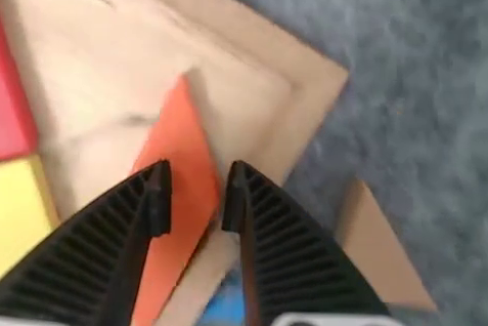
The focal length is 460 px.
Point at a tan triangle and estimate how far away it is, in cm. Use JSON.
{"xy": [376, 254], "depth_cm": 13.6}
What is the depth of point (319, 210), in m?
0.139
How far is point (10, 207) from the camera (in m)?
0.122
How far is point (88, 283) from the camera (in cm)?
8.6
